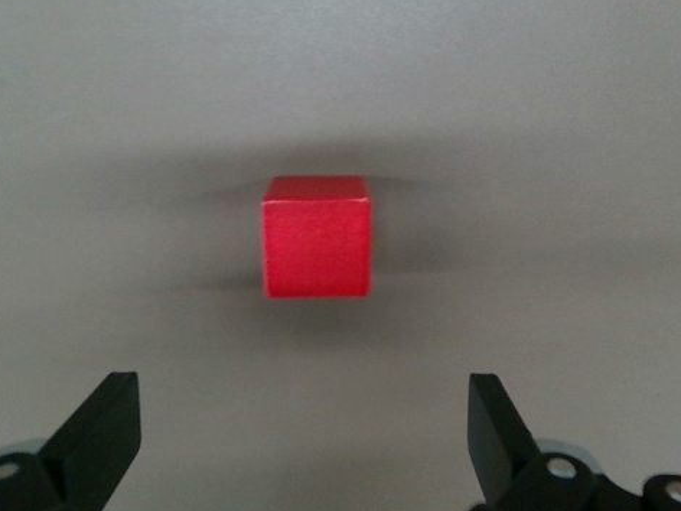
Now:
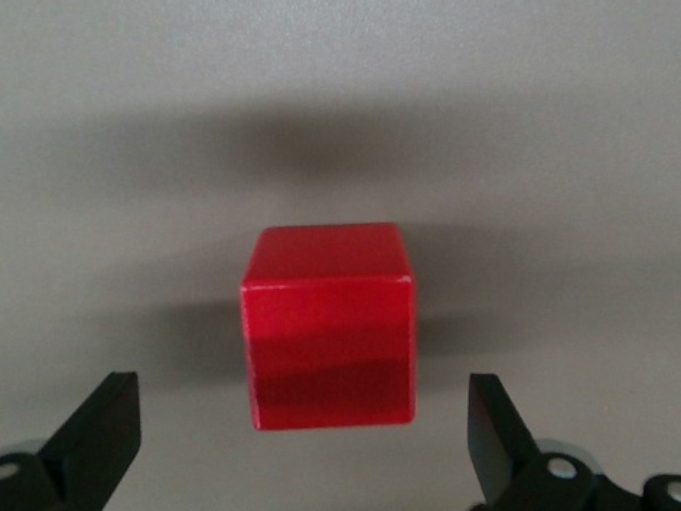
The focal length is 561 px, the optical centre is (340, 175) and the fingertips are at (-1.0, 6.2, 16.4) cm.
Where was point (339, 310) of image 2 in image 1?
[323, 218]
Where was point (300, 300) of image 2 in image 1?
[299, 210]
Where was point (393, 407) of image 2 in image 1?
[356, 283]
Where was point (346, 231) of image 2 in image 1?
[330, 179]
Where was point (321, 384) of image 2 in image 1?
[309, 266]
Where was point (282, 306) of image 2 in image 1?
[287, 213]
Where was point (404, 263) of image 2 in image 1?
[366, 191]
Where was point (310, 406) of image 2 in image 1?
[302, 280]
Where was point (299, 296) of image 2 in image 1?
[298, 208]
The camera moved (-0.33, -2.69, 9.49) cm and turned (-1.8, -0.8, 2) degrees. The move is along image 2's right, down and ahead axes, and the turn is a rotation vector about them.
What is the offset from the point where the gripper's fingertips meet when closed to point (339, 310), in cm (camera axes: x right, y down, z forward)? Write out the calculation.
In image 1: (323, 218)
Lens distortion: small
Corrected for the turn = (323, 218) rotated by (1.8, 0.8, -2) degrees = (332, 201)
Shift in y = 201 − 310 = -109 px
Pixels from centre = 201 − 175 = 26 px
Depth = (focal length × move down − pixels from centre × move ahead) ÷ shift = (561 × (-2.69) − 26 × 9.49) ÷ (-109) = (-1509.09 − 246.74) ÷ (-109) = -1755.83 ÷ (-109) = 16.1 cm
Right of the camera = (x − centre x) × depth ÷ focal length = (339 − 340) × 16.1 ÷ 561 = 0.0 cm
Down from the camera = (y − centre y) × depth ÷ focal length = (310 − 175) × 16.1 ÷ 561 = 3.9 cm
From the fingertips = (right, down, depth) − fingertips = (0.0, 3.9, 16.1) − (-1.0, 6.2, 16.4) = (1.0, -2.3, -0.3) cm
Between the fingers? no
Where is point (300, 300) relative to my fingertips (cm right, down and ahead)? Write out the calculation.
In image 1: (299, 210)
Lens distortion: small
Corrected for the turn = (299, 210) rotated by (1.8, 0.8, -2) degrees = (308, 194)
Shift in y = 194 − 300 = -106 px
Pixels from centre = 194 − 175 = 19 px
Depth = (focal length × move down − pixels from centre × move ahead) ÷ shift = (561 × (-2.69) − 19 × 9.49) ÷ (-106) = (-1509.09 − 180.31) ÷ (-106) = -1689.4 ÷ (-106) = 15.9 cm
Right of the camera = (x − centre x) × depth ÷ focal length = (300 − 340) × 15.9 ÷ 561 = -1.1 cm
Down from the camera = (y − centre y) × depth ÷ focal length = (300 − 175) × 15.9 ÷ 561 = 3.5 cm
From the fingertips = (right, down, depth) − fingertips = (-1.1, 3.5, 15.9) − (-1.0, 6.2, 16.4) = (-0.1, -2.7, -0.5) cm
Between the fingers? no
